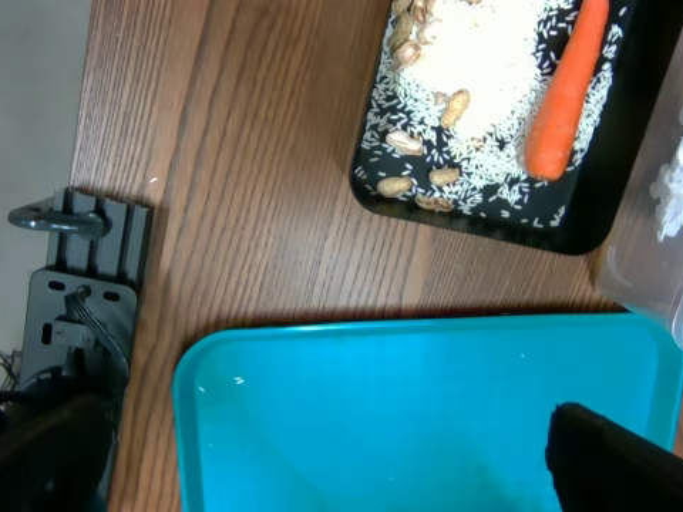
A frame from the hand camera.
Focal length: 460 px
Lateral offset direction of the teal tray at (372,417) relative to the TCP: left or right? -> Right
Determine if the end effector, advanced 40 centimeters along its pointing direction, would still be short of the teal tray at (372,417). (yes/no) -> No
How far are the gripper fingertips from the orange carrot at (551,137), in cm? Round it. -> ~29 centimeters
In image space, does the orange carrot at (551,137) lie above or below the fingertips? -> Above
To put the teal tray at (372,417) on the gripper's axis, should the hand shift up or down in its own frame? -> Down
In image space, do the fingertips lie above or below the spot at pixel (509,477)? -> Above
